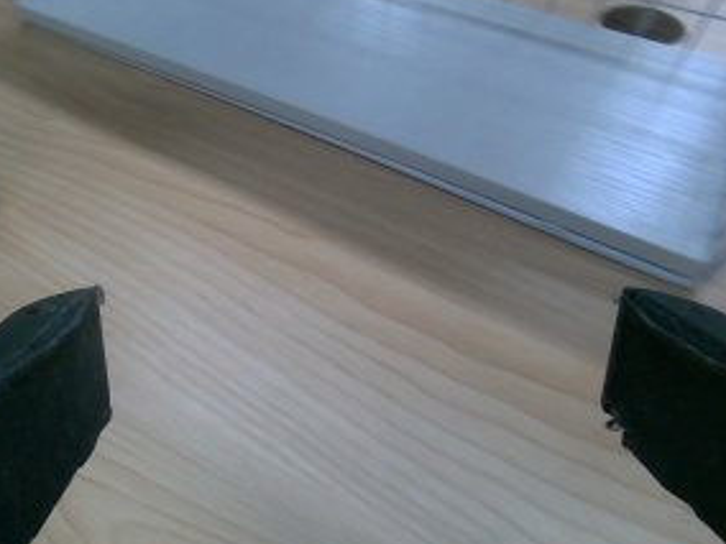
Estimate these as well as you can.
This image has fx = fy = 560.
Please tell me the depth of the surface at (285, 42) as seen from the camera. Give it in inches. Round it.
Roughly 12 in from the viewpoint.
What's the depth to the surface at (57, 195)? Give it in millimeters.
Depth: 244 mm.
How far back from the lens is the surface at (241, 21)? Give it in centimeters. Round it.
31 cm, roughly.
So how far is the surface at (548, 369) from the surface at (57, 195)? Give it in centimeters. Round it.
Just about 22 cm.
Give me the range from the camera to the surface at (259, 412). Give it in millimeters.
The camera is 185 mm from the surface at (259, 412).
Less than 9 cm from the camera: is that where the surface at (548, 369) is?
no
